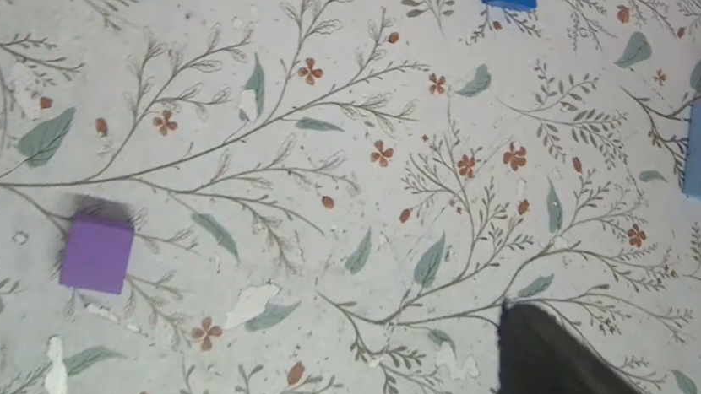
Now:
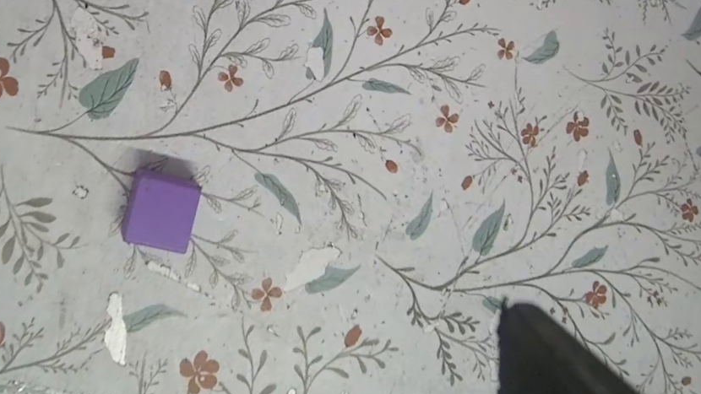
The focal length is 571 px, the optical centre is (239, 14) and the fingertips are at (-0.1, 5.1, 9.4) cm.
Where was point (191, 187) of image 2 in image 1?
[127, 229]
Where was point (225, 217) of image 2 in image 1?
[163, 257]
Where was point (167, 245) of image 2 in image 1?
[104, 287]
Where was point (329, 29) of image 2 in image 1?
[261, 72]
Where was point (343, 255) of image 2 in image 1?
[283, 292]
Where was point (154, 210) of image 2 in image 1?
[89, 253]
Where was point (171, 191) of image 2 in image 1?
[106, 233]
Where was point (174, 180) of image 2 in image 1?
[110, 222]
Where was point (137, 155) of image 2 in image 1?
[75, 200]
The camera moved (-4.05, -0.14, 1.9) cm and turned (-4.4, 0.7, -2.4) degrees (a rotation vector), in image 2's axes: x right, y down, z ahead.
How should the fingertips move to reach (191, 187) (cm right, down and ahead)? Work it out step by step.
Same point in image 1: (127, 229)
Lens distortion: small
With the camera's turn undone = (127, 229) rotated by (4.4, -0.7, 2.4) degrees = (115, 176)
Disparity in x = 115 - 191 = -76 px
Pixels from centre = 115 - 239 = -124 px
Depth = (focal length * move right - pixels from centre * move ahead) / disparity = (571 * (-4.05) - (-124) * 1.9) / (-76) = (-2312.55 - (-235.6)) / (-76) = -2076.95 / (-76) = 27.3 cm
Right of the camera ≈ -2.3 cm
Down from the camera ≈ 7.8 cm
From the fingertips = (right, down, depth) - fingertips = (-2.3, 7.8, 27.3) - (-0.1, 5.1, 9.4) = (-2.2, 2.7, 17.9) cm
Is that point where the fingertips would close? no
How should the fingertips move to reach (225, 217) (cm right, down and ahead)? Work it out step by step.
Same point in image 1: (163, 257)
Lens distortion: small
With the camera's turn undone = (163, 257) rotated by (4.4, -0.7, 2.4) degrees = (149, 204)
Disparity in x = 149 - 225 = -76 px
Pixels from centre = 149 - 239 = -90 px
Depth = (focal length * move right - pixels from centre * move ahead) / disparity = (571 * (-4.05) - (-90) * 1.9) / (-76) = (-2312.55 - (-171)) / (-76) = -2141.55 / (-76) = 28.2 cm
Right of the camera ≈ -0.6 cm
Down from the camera ≈ 9.4 cm
From the fingertips = (right, down, depth) - fingertips = (-0.6, 9.4, 28.2) - (-0.1, 5.1, 9.4) = (-0.5, 4.3, 18.8) cm
Is that point where the fingertips would close? no
